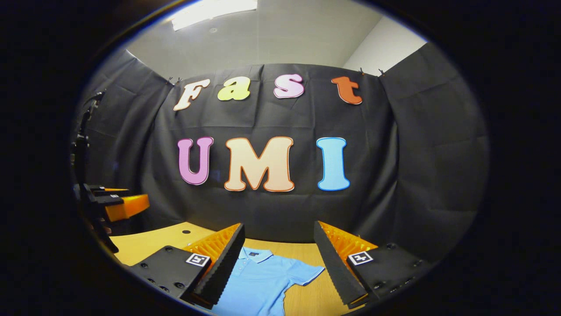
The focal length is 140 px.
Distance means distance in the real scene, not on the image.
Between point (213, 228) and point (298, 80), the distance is 119.0 cm.
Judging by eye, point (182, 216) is 61.2 cm from the camera.
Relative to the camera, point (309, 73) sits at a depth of 84.1 cm.
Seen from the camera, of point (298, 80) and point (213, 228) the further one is point (298, 80).
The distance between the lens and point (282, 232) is 65.1 cm.
